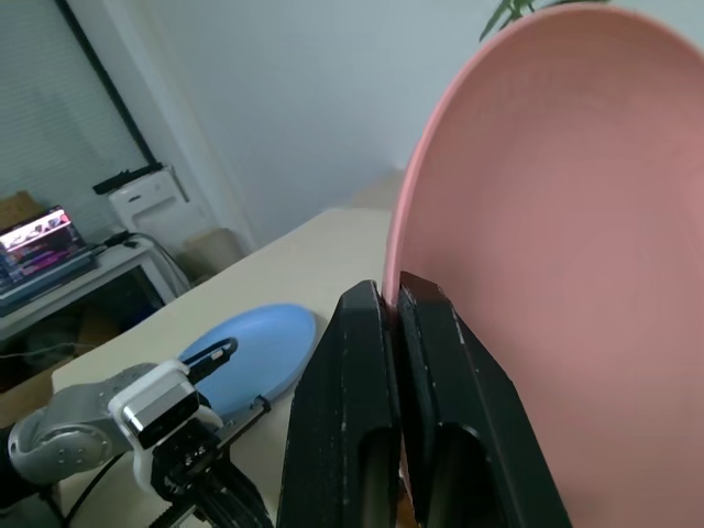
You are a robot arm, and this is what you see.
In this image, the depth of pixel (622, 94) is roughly 145 mm.
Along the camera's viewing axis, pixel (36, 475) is 323 mm out.
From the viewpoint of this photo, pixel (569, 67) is 131 mm away.
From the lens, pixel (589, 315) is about 138 mm away.
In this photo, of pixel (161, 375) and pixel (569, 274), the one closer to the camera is pixel (569, 274).
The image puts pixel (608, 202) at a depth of 149 mm.
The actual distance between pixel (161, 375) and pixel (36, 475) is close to 160 mm.
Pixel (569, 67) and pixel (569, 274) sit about 64 mm from each other.
